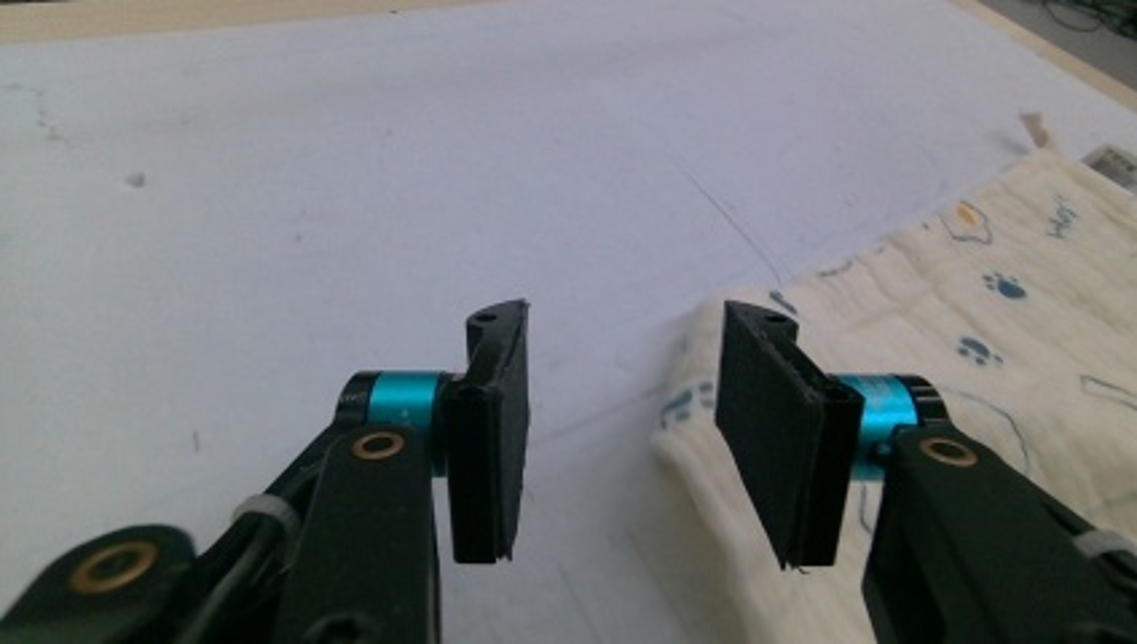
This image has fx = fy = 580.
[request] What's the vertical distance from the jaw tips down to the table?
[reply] 53 millimetres
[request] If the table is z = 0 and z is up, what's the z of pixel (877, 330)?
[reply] 0 millimetres
